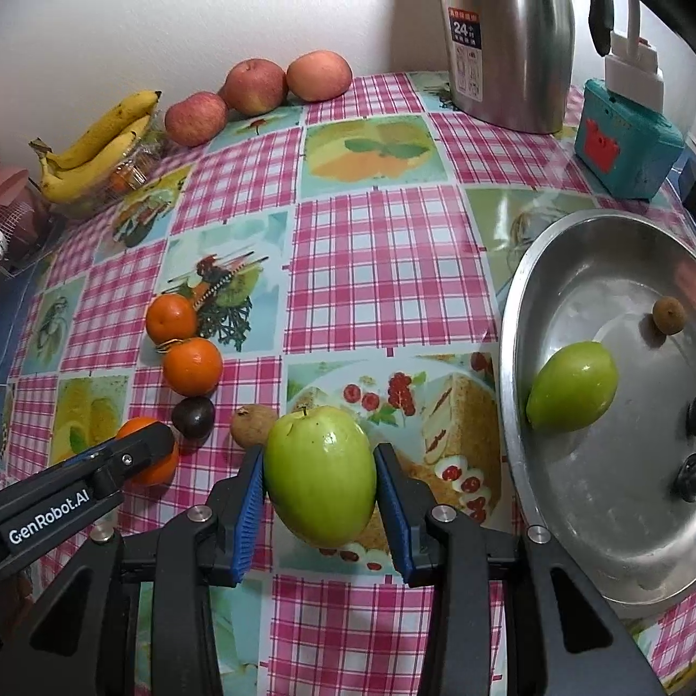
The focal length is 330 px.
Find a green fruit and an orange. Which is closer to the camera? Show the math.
Green fruit: at (573, 392), depth ≈ 11.0 cm
Orange: at (191, 363), depth ≈ 16.9 cm
Compare the depths: 11.0 < 16.9
Answer: green fruit
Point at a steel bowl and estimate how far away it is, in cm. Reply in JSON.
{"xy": [590, 279], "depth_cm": 14.4}
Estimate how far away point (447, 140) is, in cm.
21.0
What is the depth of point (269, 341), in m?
0.194
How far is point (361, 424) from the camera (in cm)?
16.4
